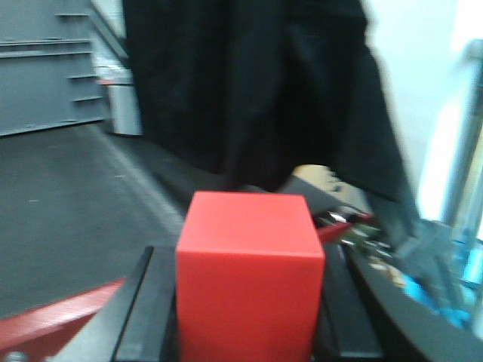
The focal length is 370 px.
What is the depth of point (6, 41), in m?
1.272
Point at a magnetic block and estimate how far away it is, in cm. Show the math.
Location: (250, 259)
Endpoints: (176, 277), (321, 277)
Span in pixels = 321 − 176 = 145 px
Real span ≈ 3.0 cm
Distance from the camera = focal length × real span / span in pixels = 370 × 3.0 / 145 = 7.7 cm
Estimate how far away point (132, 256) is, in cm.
54.2
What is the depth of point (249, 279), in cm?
7.8
